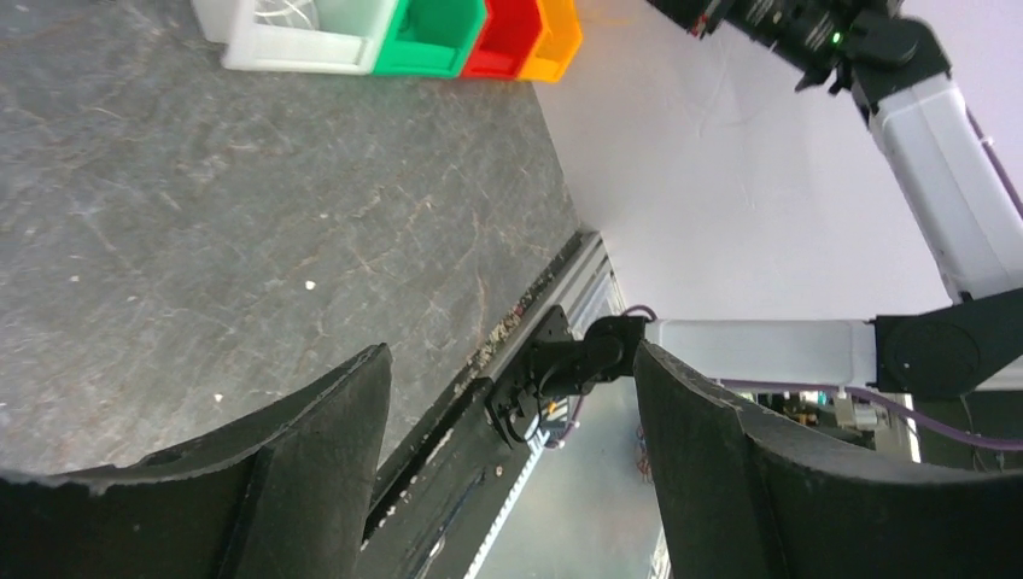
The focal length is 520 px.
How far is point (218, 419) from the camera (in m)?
0.309
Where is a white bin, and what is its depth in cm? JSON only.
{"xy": [282, 35], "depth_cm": 32.7}
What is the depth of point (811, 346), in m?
0.444
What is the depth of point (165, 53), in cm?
30.7
